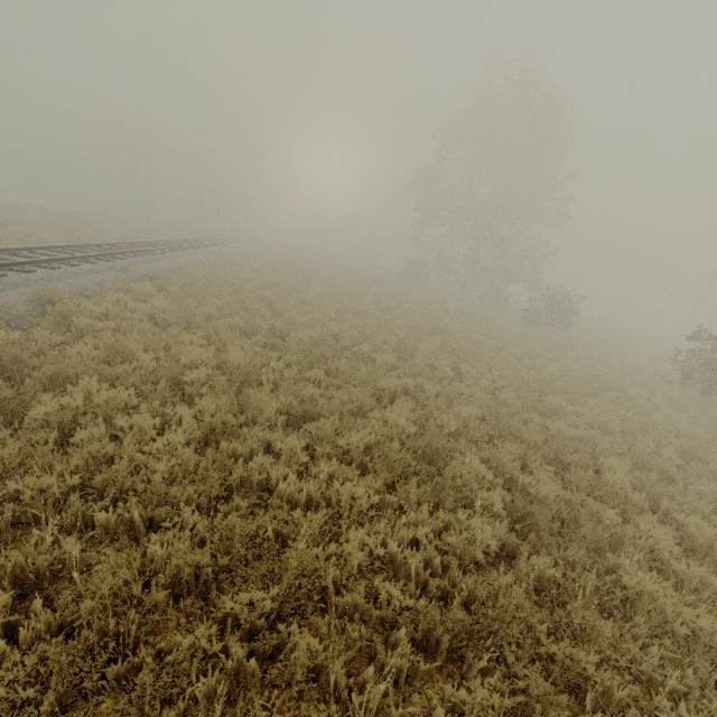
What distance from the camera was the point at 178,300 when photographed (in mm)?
12188

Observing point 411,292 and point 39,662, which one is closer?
point 39,662

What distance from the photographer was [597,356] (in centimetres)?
1781

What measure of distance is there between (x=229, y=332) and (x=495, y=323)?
16.2 meters

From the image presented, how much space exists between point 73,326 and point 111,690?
327 inches

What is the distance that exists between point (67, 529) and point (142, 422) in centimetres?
154

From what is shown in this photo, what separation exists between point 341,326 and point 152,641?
33.9 feet

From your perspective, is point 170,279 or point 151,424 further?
point 170,279

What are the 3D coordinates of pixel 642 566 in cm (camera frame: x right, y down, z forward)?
(370, 271, 467)

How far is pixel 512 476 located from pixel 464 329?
1145cm

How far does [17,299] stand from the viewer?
27.8 ft

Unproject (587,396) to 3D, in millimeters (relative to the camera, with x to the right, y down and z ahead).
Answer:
(7384, 1210, 11555)

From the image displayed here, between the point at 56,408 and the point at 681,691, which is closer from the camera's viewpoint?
the point at 681,691

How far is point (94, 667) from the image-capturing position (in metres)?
2.72

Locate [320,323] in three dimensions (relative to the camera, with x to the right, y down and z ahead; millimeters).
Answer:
(-1388, -1305, 13258)

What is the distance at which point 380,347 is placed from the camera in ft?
38.3

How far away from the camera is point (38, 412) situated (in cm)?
468

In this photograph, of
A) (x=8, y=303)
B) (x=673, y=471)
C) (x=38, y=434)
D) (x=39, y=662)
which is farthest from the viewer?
(x=8, y=303)

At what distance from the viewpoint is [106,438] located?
4.40m

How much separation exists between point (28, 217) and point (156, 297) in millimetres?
22231

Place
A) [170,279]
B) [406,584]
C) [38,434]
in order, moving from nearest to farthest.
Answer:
[406,584], [38,434], [170,279]

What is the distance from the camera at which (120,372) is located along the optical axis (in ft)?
20.0
